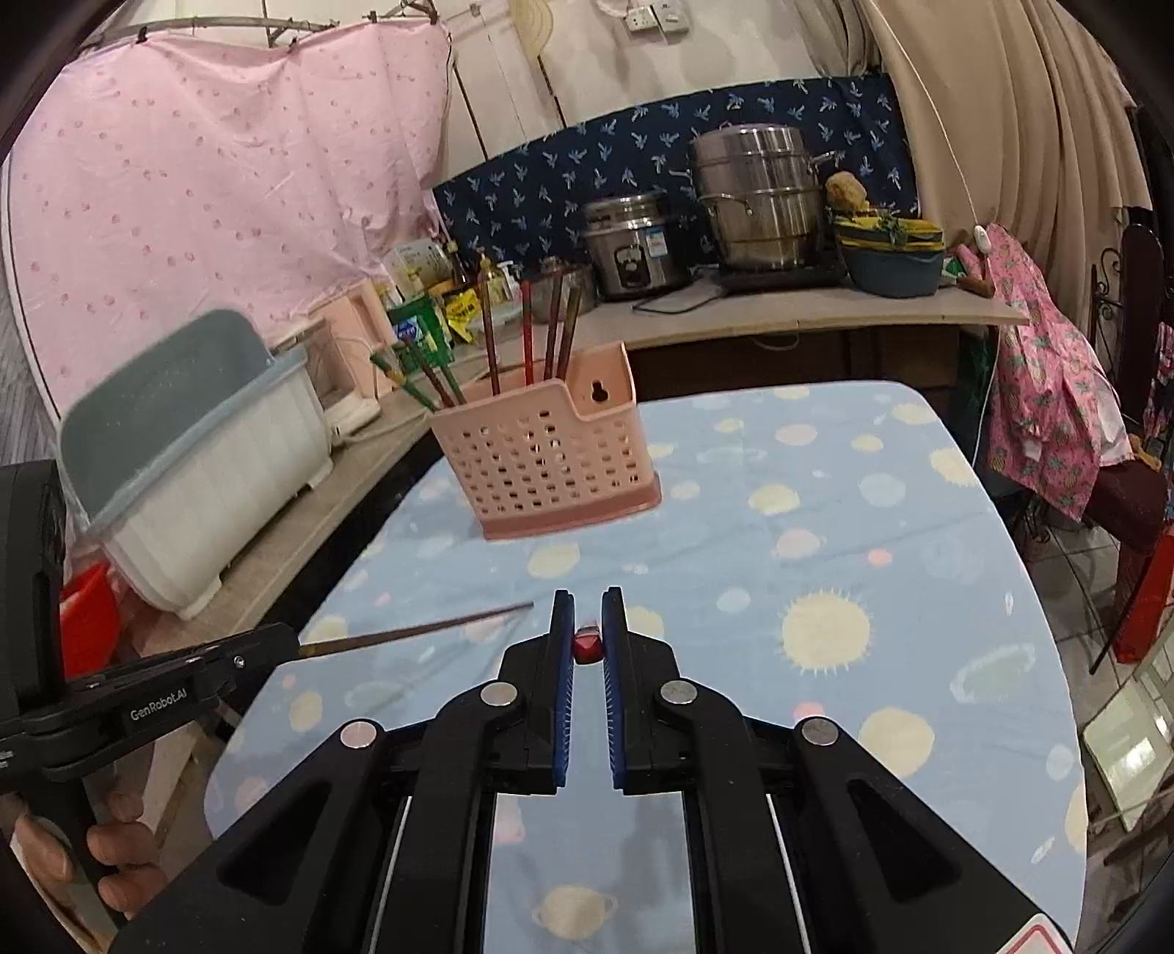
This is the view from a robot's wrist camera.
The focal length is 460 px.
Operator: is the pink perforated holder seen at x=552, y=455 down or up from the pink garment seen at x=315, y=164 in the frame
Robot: down
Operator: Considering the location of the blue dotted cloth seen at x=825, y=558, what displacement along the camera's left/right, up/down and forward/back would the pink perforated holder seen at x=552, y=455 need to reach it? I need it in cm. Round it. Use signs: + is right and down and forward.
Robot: [+21, +8, -9]
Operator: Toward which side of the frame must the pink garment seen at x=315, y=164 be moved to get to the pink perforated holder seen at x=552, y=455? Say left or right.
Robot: right
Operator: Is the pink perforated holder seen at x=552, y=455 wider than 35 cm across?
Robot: Nope
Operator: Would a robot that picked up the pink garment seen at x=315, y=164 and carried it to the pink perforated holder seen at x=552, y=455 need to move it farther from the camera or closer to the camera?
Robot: closer
